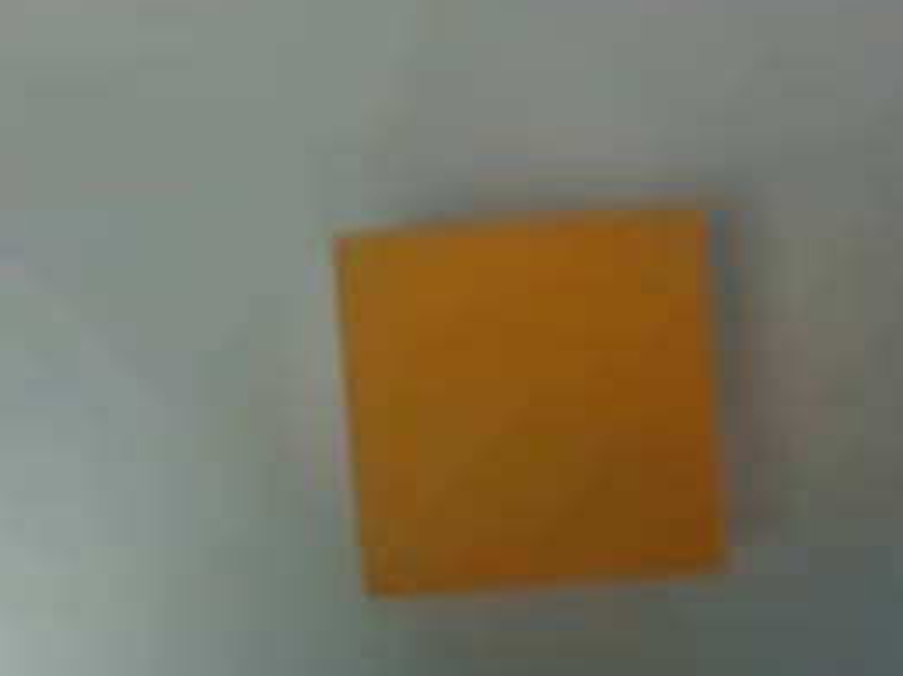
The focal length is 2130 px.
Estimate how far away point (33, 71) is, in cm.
28.1
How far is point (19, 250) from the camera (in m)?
0.28
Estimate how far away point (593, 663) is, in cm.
27.9
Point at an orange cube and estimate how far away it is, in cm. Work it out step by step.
Position in the image: (537, 401)
Opposite edges: (344, 414), (721, 386)
Size in pixels = sqrt((721 - 344)^2 + (414 - 386)^2) = 378 px
True size: about 4.2 cm
Depth = focal length * true size / size in pixels = 2130 * 4.2 / 378 = 23.7 cm
